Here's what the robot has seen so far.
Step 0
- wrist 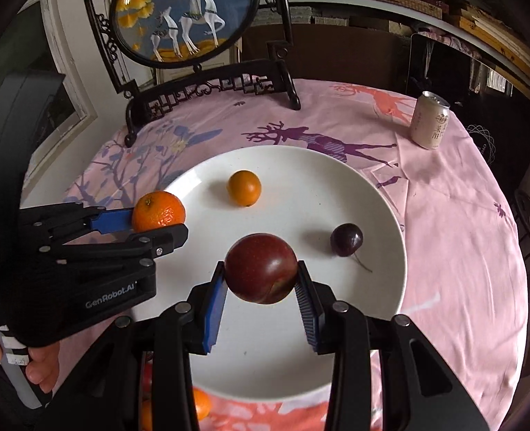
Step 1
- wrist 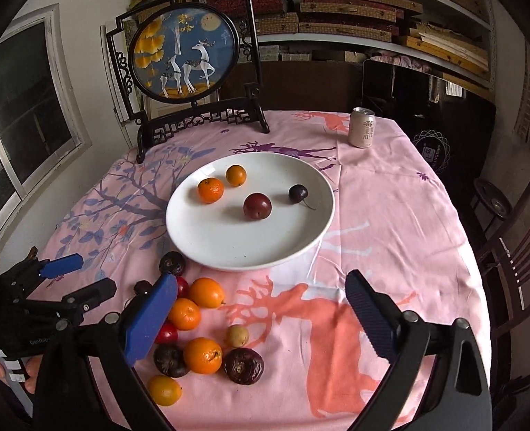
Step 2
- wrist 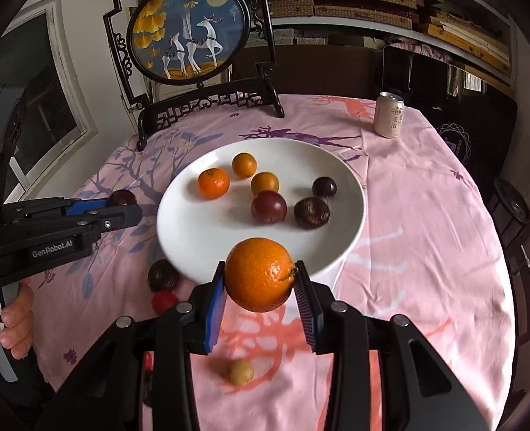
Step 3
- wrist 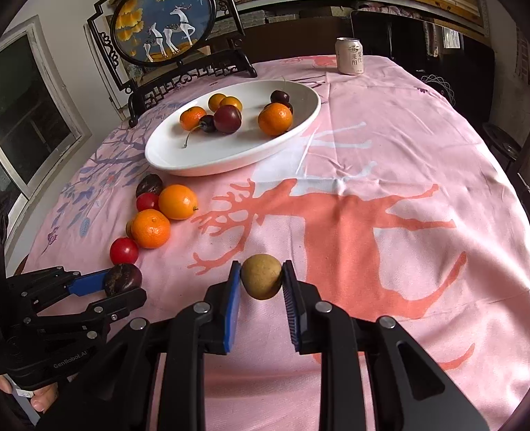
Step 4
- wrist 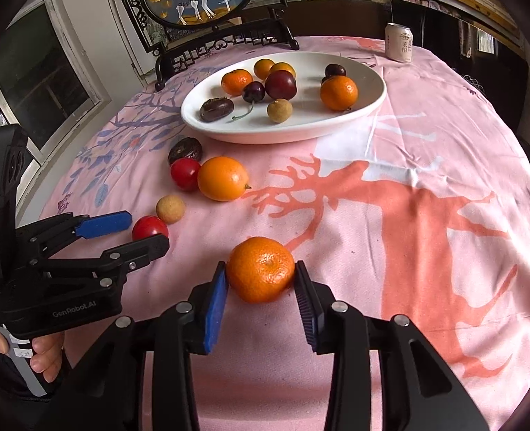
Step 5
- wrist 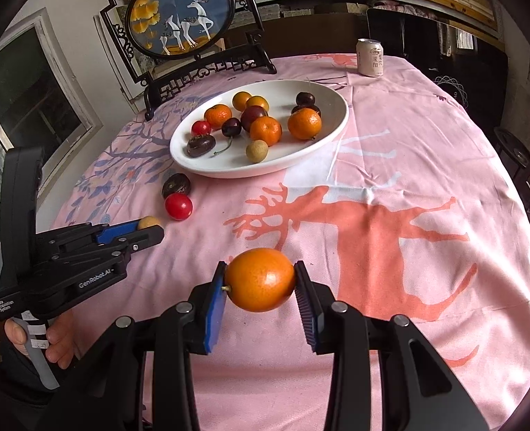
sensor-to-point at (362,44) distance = 0.316 meters
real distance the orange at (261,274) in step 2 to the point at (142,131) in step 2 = 0.550 meters
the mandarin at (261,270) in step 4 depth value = 0.106 meters
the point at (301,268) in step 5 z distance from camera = 0.110 meters
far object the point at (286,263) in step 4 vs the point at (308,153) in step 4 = the point at (308,153) in step 4
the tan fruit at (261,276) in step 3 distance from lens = 0.110 meters
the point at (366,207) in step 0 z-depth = 0.192 meters
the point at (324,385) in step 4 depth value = 0.084 meters
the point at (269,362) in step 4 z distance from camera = 0.099 meters
